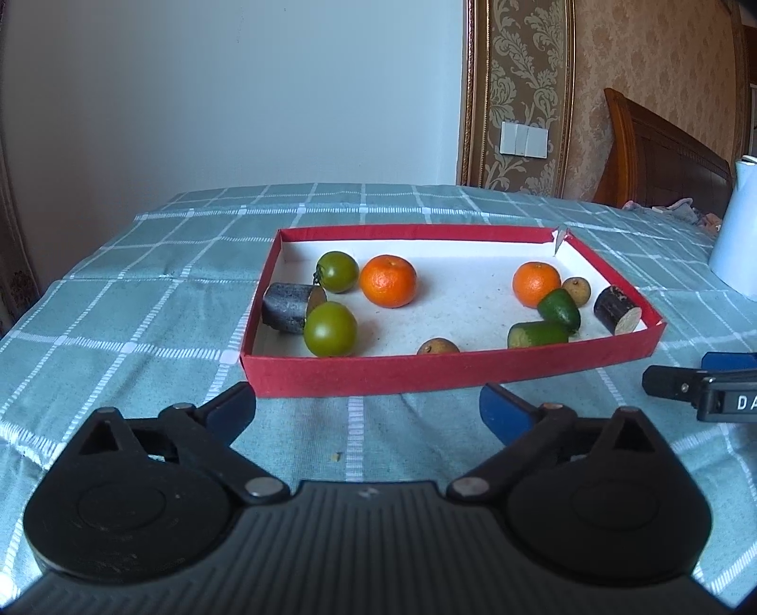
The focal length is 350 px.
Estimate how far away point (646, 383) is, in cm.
16.6
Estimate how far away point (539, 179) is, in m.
0.92
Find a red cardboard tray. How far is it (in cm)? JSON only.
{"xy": [466, 265], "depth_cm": 34.4}
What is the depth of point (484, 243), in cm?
36.3
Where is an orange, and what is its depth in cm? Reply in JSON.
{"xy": [387, 283], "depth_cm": 26.2}
